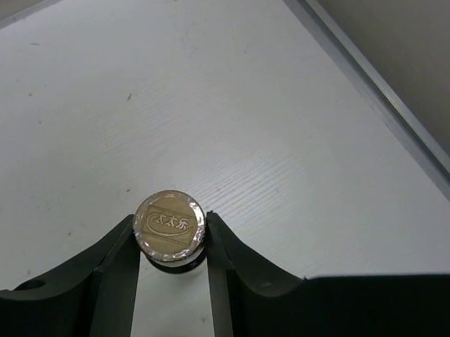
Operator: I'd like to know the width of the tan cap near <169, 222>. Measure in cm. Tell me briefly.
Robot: In reality, the tan cap near <169, 222> is 2.7 cm wide.
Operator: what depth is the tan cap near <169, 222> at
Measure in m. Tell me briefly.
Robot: The range from the camera to the tan cap near <169, 222> is 0.123 m.
